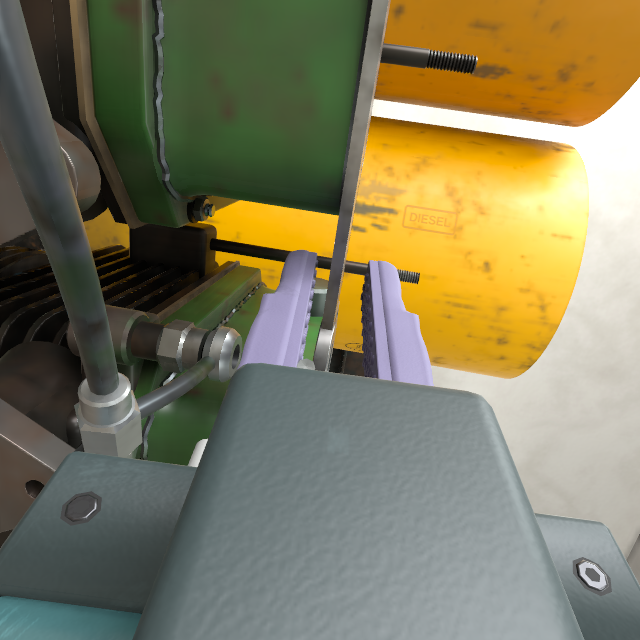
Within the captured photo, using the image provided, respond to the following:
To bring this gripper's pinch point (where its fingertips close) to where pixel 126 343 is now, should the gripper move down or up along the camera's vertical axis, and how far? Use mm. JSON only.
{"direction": "down", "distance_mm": 26}

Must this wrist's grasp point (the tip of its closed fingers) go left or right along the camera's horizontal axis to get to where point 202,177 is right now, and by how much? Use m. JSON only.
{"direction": "left", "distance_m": 0.047}

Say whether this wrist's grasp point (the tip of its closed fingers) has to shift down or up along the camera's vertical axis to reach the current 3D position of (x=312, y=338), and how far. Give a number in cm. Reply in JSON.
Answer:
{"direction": "down", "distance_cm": 2.8}

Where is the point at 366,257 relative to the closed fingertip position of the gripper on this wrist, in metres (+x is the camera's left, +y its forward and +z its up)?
(-0.071, 0.561, 0.089)

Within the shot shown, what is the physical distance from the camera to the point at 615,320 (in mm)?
2436

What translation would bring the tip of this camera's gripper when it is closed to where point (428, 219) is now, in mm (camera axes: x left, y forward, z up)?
(-172, 543, 149)

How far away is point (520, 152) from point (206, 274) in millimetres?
695

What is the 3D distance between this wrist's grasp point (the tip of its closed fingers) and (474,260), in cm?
60.3

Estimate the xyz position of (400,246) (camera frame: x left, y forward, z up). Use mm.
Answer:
(-135, 718, 123)

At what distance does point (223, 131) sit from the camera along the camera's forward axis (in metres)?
0.135

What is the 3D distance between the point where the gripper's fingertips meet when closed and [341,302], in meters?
0.607

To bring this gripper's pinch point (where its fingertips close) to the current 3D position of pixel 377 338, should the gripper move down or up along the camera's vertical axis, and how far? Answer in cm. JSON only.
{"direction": "down", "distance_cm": 2.3}

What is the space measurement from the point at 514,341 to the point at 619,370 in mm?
2272

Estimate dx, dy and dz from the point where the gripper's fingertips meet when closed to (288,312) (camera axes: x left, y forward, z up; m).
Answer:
(0.017, -0.046, -0.015)

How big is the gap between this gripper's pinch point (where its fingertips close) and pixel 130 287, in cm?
15.1

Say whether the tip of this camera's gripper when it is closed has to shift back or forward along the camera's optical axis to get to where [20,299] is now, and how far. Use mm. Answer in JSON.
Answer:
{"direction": "forward", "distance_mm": 39}

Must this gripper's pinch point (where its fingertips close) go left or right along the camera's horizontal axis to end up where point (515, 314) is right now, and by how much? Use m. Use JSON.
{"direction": "right", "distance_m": 0.327}

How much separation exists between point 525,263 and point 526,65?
296 mm

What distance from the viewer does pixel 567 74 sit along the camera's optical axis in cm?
64.1

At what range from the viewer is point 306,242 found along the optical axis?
733 mm
